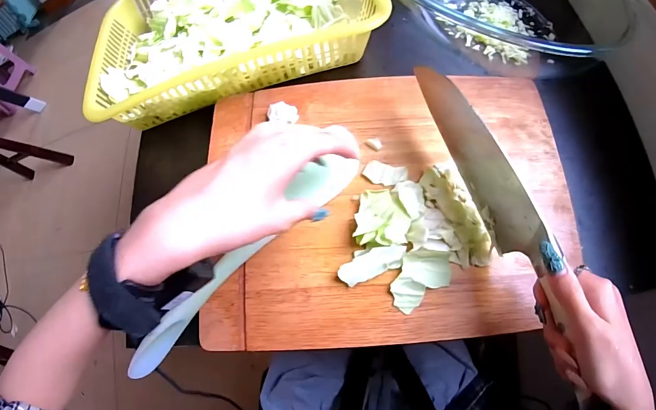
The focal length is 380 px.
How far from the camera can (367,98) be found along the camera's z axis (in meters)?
0.376

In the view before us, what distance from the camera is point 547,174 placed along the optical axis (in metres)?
0.320

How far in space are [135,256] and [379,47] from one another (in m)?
0.380

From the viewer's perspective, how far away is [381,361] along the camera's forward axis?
0.549 metres

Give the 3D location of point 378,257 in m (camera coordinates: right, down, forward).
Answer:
(0.040, 0.041, 0.299)

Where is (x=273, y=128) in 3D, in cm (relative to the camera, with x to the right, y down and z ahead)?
(-3.3, -4.7, 22.7)

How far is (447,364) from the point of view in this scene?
0.521 meters

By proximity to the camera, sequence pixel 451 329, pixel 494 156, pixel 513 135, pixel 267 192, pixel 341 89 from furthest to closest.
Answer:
1. pixel 341 89
2. pixel 513 135
3. pixel 451 329
4. pixel 494 156
5. pixel 267 192

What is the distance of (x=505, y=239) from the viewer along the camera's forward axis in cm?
27.4

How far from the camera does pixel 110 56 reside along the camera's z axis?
1.331ft

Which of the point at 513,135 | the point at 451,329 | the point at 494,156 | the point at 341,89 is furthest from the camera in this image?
the point at 341,89

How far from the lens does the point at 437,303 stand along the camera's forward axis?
29.0 cm

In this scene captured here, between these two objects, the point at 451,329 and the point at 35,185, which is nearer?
the point at 451,329

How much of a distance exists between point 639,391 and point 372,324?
8.25 inches

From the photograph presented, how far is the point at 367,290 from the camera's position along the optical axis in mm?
302

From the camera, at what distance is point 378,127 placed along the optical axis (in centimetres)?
35.8

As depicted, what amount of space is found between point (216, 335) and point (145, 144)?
24.9 cm

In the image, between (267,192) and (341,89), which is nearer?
(267,192)

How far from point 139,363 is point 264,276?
13.6 cm

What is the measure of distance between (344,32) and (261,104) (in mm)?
112

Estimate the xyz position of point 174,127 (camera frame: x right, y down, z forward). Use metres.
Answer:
(-0.184, -0.098, 0.428)

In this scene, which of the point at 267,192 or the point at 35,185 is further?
the point at 35,185

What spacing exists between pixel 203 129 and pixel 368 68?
8.10 inches
